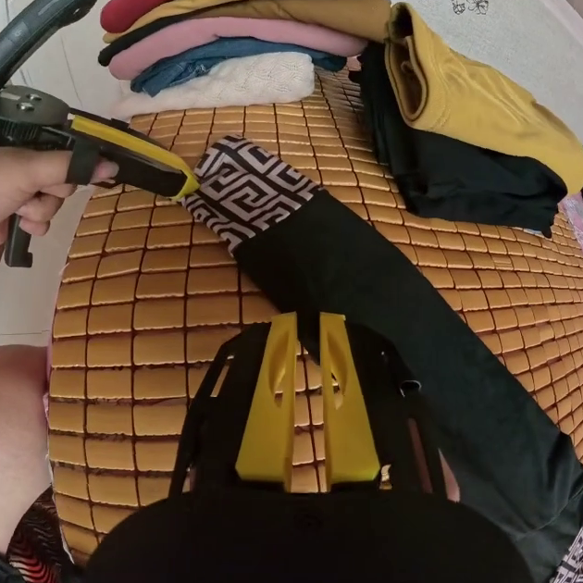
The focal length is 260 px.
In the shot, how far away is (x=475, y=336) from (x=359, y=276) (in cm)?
13.3

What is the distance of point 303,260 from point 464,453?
0.226 m

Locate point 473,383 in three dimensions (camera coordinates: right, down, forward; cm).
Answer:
(16.8, 8.2, 19.3)

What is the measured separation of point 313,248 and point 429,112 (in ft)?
0.559

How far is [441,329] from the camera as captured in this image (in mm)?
213

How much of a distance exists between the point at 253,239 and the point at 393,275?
0.134 m

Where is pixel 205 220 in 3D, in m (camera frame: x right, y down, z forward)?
(-0.081, -0.068, 0.237)

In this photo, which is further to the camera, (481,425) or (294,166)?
(294,166)

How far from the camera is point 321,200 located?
0.852 feet

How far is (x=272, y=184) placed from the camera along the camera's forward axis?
26.4cm

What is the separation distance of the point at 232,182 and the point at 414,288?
21.2 cm

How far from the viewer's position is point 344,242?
0.785ft

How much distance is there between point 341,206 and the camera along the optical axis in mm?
258

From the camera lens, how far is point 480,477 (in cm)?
15.4

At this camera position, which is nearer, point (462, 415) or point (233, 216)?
point (462, 415)

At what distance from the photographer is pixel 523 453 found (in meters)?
0.160

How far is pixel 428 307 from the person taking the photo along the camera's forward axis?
221mm

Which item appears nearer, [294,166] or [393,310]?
[393,310]

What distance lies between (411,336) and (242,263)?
159 millimetres

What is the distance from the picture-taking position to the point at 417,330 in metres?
0.210

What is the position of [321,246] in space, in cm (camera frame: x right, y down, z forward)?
(2.7, -4.1, 23.5)
